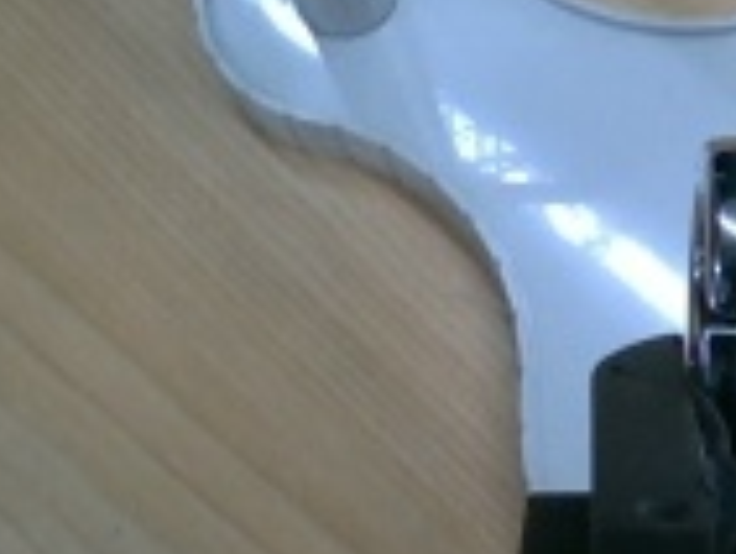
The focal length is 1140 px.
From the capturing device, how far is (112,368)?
23.3 centimetres

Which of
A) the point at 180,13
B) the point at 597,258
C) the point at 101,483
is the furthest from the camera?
the point at 180,13

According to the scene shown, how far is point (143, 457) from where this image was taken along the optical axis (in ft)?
0.74

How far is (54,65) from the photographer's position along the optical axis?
254 millimetres

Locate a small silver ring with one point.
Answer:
[733,253]

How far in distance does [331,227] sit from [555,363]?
0.182ft

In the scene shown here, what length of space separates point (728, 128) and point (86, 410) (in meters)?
0.13

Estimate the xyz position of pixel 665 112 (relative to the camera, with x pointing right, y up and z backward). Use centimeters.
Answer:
(5.7, 3.2, -21.2)

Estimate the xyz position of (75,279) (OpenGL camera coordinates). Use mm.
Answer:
(-55, -1, -240)

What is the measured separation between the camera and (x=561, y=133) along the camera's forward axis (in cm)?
21.5

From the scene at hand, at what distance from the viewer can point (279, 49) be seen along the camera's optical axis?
0.23 metres

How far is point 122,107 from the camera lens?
248 millimetres

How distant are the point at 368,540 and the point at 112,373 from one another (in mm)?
60

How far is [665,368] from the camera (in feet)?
0.37

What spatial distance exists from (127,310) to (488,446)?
75mm

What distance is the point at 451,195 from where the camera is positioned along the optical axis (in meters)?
0.22

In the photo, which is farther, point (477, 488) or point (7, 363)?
point (7, 363)

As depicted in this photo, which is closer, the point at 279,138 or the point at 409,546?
the point at 409,546
